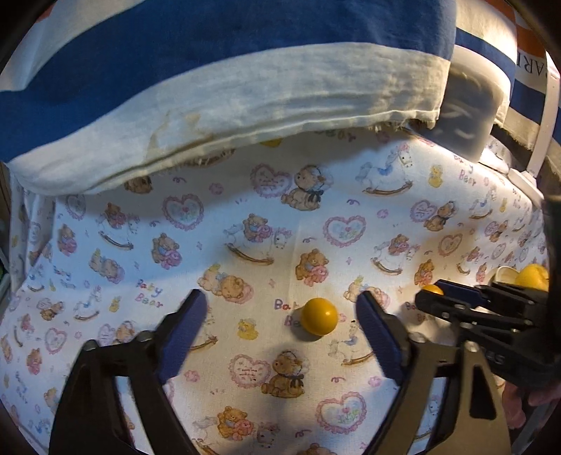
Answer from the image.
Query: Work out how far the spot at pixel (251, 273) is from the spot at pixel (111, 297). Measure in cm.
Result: 14.5
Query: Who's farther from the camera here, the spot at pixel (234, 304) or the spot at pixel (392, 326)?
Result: spot at pixel (234, 304)
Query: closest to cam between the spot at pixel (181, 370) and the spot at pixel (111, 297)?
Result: spot at pixel (181, 370)
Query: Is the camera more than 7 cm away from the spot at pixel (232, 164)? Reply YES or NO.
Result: YES.
